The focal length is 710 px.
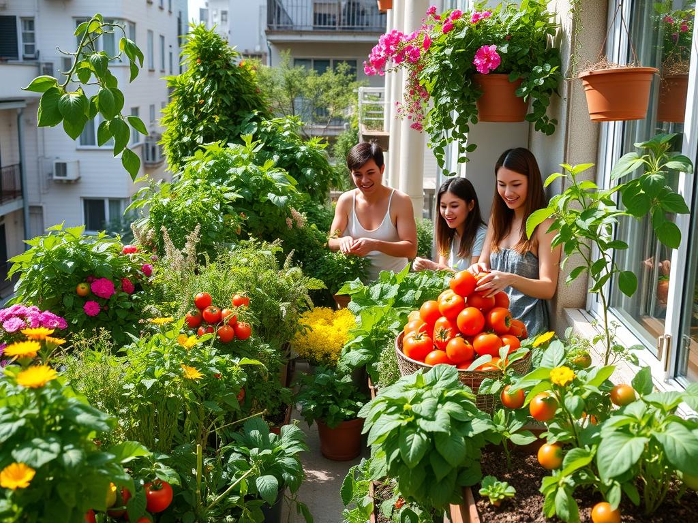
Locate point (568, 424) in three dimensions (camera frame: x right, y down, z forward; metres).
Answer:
(0.52, 0.39, 1.70)

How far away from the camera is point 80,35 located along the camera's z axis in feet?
7.25

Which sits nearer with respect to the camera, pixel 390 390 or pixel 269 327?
pixel 390 390

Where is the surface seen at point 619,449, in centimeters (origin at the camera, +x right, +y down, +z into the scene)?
(53, 37, 141)

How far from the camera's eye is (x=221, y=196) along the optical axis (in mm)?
4199

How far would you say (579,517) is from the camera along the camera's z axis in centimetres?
159

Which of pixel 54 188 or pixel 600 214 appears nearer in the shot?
pixel 600 214

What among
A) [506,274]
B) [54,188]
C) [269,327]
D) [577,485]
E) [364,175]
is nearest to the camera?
[577,485]

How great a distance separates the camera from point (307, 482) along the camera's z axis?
3.11m

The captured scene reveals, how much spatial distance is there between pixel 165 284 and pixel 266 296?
46 centimetres

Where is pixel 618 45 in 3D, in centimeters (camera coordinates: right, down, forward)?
(111, -89, 294)

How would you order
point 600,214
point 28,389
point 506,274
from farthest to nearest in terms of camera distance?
point 506,274
point 600,214
point 28,389

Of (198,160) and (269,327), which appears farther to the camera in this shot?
(198,160)

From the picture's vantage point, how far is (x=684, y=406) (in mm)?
2145

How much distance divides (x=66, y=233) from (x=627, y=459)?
2.67 metres

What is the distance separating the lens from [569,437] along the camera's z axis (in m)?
1.66

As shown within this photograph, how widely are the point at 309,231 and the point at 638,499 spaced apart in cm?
362

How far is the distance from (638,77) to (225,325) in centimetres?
174

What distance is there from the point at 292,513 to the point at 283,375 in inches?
36.8

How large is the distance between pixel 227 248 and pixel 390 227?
1.26m

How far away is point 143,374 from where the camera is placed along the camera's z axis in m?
2.15

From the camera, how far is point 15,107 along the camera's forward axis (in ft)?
61.8

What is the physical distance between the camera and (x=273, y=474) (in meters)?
2.43
